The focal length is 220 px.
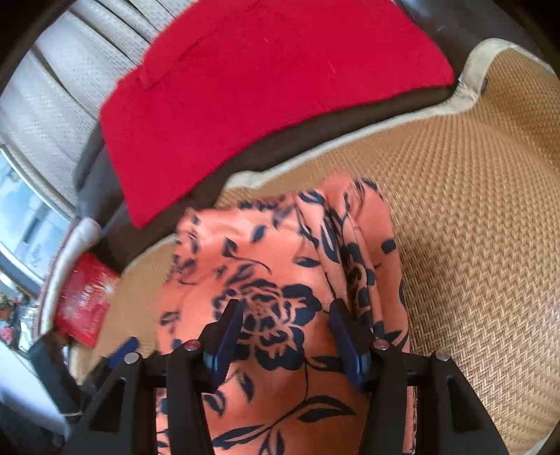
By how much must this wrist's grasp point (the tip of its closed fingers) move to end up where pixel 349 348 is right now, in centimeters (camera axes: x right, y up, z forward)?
(2.7, -0.7, -5.1)

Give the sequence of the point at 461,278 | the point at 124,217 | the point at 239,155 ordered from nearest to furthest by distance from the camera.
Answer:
1. the point at 461,278
2. the point at 239,155
3. the point at 124,217

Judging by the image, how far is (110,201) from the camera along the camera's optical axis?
519mm

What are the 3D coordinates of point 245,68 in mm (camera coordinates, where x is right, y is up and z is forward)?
(-64, 302, 268)

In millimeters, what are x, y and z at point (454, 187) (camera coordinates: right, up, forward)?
(164, 54, 146)

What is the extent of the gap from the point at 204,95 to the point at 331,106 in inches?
9.33

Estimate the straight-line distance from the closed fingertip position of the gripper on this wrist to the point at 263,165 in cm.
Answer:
29.7

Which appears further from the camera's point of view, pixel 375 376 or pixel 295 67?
pixel 295 67

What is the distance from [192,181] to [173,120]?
0.477 feet

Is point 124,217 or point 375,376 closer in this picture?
point 375,376

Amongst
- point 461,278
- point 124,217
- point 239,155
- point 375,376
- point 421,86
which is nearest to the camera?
point 375,376

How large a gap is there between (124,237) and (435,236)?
71.0 centimetres

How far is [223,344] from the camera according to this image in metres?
0.08

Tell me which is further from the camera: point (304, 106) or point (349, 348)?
point (304, 106)

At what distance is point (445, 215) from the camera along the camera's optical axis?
14.1cm

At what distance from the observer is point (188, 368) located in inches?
2.40

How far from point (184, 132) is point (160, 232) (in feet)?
0.88

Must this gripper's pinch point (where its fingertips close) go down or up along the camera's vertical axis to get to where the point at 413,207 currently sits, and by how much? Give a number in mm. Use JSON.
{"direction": "up", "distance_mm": 69}

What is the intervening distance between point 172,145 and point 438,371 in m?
0.50

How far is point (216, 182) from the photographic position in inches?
15.71

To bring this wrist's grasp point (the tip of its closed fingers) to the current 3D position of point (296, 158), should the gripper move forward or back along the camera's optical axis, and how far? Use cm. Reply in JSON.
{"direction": "forward", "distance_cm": 20.5}

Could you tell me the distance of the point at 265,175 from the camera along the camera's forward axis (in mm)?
352

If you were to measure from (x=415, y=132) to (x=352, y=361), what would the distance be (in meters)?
0.28

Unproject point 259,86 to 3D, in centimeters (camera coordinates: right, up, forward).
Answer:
(-3.8, 26.4, 28.2)

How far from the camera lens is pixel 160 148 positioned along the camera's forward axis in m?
0.38

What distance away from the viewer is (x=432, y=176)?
0.17 metres

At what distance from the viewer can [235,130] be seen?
0.33 metres
